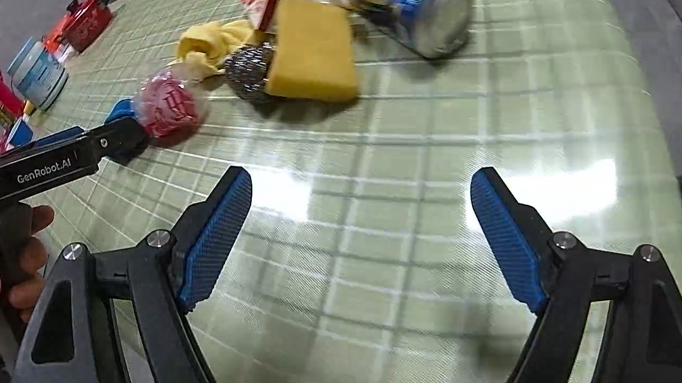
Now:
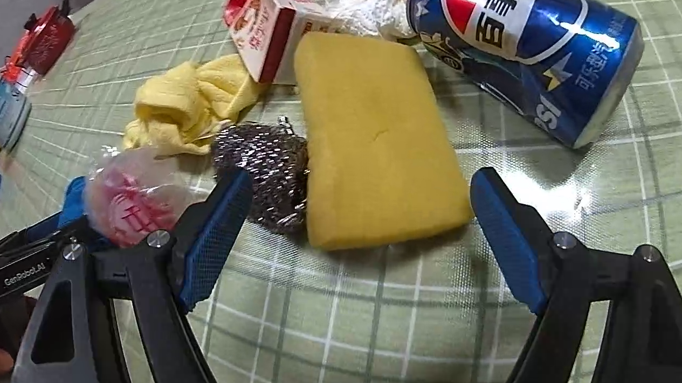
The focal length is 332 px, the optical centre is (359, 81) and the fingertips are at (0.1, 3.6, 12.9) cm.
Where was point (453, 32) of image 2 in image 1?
out of view
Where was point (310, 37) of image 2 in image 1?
out of view
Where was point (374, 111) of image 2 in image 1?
[312, 35]
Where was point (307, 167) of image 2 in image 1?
[272, 61]
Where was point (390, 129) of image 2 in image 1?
[318, 43]
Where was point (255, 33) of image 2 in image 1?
[259, 4]
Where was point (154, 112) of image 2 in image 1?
[192, 44]
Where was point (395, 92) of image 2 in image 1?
[326, 27]
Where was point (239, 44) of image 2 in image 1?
[249, 13]
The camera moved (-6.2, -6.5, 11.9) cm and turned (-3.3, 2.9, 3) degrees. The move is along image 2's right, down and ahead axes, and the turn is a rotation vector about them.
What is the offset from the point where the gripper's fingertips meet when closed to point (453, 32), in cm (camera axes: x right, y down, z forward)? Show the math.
Match in image 1: out of view, so can't triangulate
Depth by eye ≈ 14.4 cm
Right of the camera = (x - centre x) × depth / focal length = (453 - 359) × 14.4 / 332 = 4.1 cm
Down from the camera = (y - centre y) × depth / focal length = (32 - 81) × 14.4 / 332 = -2.1 cm
From the fingertips = (right, down, depth) - fingertips = (4.1, -2.1, 14.4) - (0.1, 3.6, 12.9) = (4.0, -5.7, 1.5) cm
Between the fingers? no
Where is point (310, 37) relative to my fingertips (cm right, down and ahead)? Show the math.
Match in image 1: out of view, so can't triangulate
Depth by eye ≈ 16.2 cm
Right of the camera = (x - centre x) × depth / focal length = (310 - 359) × 16.2 / 332 = -2.4 cm
Down from the camera = (y - centre y) × depth / focal length = (37 - 81) × 16.2 / 332 = -2.1 cm
From the fingertips = (right, down, depth) - fingertips = (-2.4, -2.1, 16.2) - (0.1, 3.6, 12.9) = (-2.5, -5.7, 3.3) cm
Between the fingers? no
